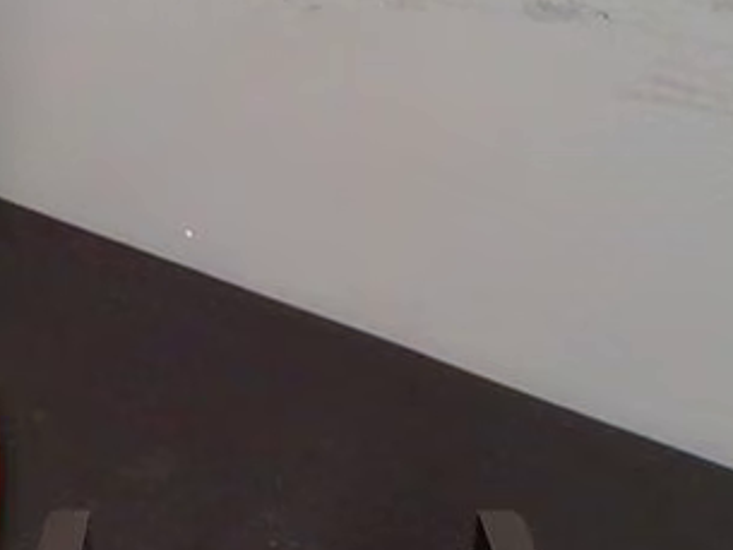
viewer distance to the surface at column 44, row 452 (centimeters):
34
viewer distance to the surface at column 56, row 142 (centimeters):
47
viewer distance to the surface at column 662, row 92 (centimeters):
38
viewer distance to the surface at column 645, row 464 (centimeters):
41
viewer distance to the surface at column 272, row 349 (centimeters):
43
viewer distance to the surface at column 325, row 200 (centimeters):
44
